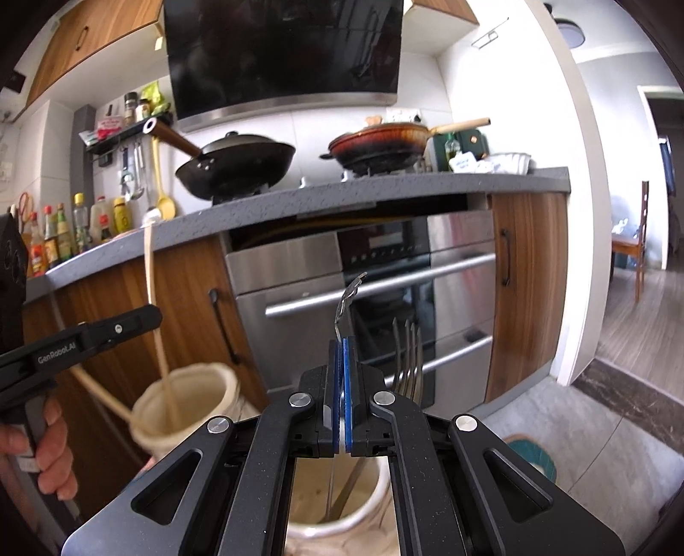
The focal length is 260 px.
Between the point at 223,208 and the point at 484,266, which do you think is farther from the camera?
the point at 484,266

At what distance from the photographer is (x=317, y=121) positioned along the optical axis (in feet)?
2.979

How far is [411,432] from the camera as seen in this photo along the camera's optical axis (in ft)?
0.204

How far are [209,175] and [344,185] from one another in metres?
0.358

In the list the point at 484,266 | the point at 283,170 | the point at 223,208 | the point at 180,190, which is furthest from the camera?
the point at 180,190

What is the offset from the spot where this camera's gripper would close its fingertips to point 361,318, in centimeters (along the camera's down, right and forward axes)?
(3.4, 3.6, 38.0)

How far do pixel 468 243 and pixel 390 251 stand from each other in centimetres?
19.8

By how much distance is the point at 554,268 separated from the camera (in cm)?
66.1

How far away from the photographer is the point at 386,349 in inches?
21.35

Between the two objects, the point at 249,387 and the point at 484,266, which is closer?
the point at 249,387

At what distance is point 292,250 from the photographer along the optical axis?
1.465ft

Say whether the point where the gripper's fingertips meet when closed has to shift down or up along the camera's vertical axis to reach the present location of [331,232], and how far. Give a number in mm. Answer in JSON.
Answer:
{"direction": "up", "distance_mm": 126}

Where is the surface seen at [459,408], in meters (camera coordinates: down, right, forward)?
(0.373, 0.349, 0.665)

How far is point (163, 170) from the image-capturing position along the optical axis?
78.0 cm

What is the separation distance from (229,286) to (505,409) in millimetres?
973

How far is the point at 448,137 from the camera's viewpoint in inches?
32.26

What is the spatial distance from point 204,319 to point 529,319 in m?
0.870

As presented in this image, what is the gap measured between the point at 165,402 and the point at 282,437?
0.456ft

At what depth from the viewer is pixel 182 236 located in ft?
1.198

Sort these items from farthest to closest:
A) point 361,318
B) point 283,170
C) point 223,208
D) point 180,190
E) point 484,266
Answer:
point 180,190 > point 283,170 > point 484,266 > point 361,318 > point 223,208

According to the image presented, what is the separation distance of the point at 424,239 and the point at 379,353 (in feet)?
0.835

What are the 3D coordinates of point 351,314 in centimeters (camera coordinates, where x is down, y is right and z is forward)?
(6.0, 1.8, 50.1)

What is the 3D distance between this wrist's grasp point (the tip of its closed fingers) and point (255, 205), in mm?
332

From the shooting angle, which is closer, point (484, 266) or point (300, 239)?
point (300, 239)

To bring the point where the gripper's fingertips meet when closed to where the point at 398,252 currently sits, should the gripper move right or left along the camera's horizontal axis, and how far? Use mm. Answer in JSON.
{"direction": "right", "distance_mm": 107}

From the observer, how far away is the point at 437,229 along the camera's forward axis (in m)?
0.510

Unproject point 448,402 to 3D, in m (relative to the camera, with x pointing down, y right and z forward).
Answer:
(0.334, 0.296, 0.641)
